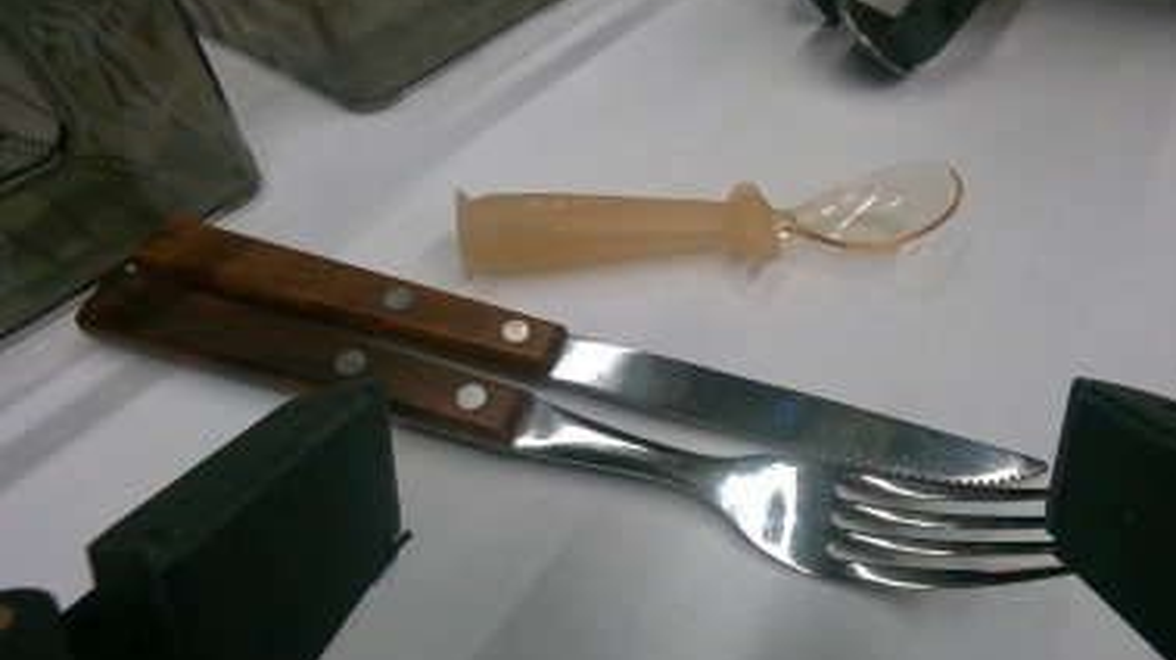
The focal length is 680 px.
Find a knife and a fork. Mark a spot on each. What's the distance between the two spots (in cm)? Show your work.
Knife: at (269, 275), depth ≈ 14.7 cm
Fork: at (844, 524), depth ≈ 13.1 cm
Offset in the image plane ≈ 13.1 cm
Depth offset = 14.7 - 13.1 = 1.6 cm
Distance = √(offset in the image plane² + depth offset²) = √(13.1² + 1.6²) = 13.2 cm
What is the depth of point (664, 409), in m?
0.142
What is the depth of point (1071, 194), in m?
0.205
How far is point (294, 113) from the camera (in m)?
0.200
